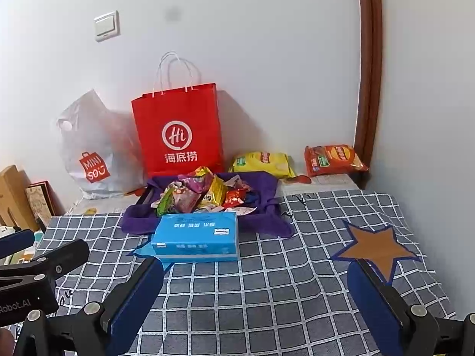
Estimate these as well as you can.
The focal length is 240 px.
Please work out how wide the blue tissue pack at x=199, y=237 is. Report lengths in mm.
93 mm
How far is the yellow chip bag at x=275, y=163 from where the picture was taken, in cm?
69.1 cm
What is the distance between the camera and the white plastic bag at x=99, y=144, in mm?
531 mm
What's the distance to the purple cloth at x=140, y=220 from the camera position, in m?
0.472 m
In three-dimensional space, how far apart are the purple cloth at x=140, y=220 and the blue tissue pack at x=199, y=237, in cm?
17.4 cm
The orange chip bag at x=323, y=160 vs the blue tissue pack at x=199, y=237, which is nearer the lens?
the blue tissue pack
